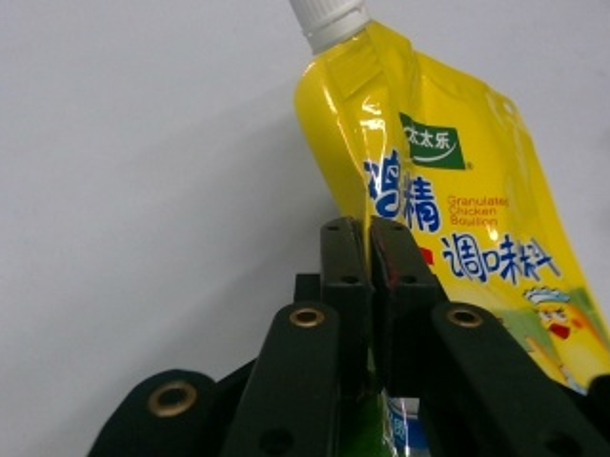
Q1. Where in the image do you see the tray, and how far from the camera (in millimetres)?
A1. not in view

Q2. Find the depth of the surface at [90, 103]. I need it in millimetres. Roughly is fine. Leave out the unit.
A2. 190

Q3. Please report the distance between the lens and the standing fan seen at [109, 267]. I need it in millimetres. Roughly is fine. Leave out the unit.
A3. standing fan not found

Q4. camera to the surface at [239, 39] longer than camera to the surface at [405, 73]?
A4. yes

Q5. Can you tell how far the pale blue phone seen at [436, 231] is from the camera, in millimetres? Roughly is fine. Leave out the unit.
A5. no pale blue phone in view

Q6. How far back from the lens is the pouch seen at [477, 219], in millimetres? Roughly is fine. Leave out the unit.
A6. 149

